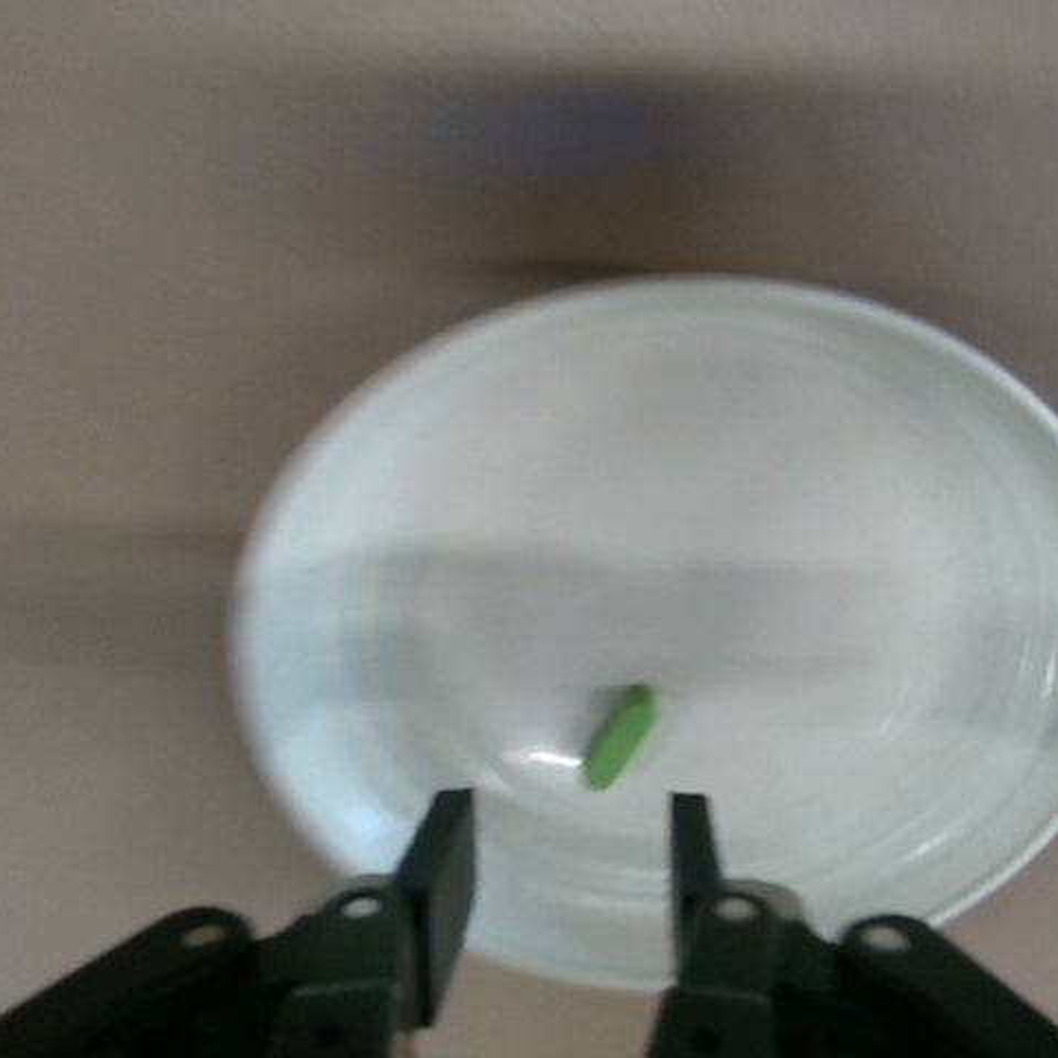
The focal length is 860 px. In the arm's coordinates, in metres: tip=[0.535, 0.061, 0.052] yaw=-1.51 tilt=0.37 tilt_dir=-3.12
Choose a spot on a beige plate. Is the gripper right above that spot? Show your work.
Beige plate: pixel (913, 554)
Going straight down, the gripper lands at: (587, 677)
Error right in the image ≈ 0.074 m
Error up in the image ≈ 0.034 m
Image right, in the arm's axes = (cos(yaw), sin(yaw)) = (cos(-1.51), sin(-1.51)) = (0.061, -0.998)
Image up, in the arm's axes = (-sin(yaw), cos(yaw)) = (0.998, 0.061)
Move = error right × image right + error up × image up = 0.074 × (0.061, -0.998) + 0.034 × (0.998, 0.061) = (0.038, -0.072) m
Target = tip + move = (0.535, 0.061) + (0.038, -0.072) = (0.573, -0.011) m
Length of the move = √(0.038² + (-0.072)²) = 0.081 m
Lined up (within 0.02 m)? 0.081 ≥ 0.02, so no
